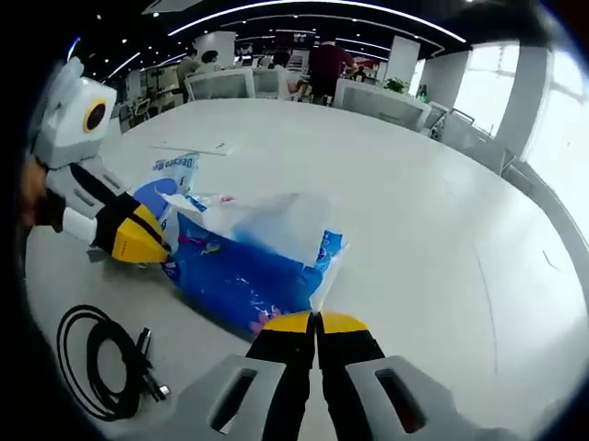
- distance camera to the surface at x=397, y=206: 0.274 m
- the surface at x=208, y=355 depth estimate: 0.120 m
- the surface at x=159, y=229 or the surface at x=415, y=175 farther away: the surface at x=415, y=175
